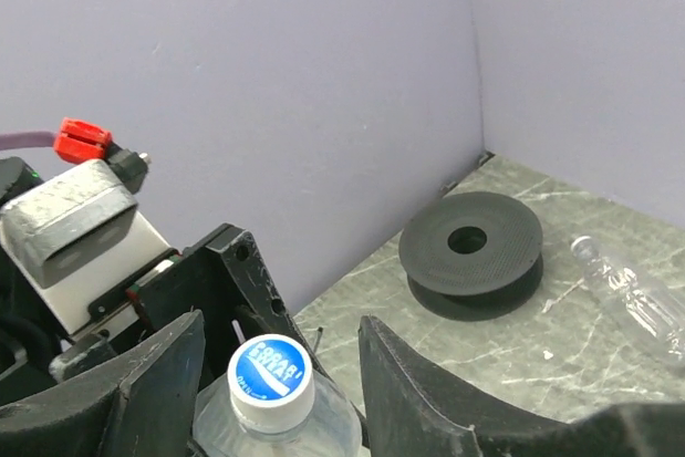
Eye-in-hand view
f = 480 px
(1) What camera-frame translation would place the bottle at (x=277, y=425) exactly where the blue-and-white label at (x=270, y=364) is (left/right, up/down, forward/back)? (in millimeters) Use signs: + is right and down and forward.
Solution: (-2, -22, -1)
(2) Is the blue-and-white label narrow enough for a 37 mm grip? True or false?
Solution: True
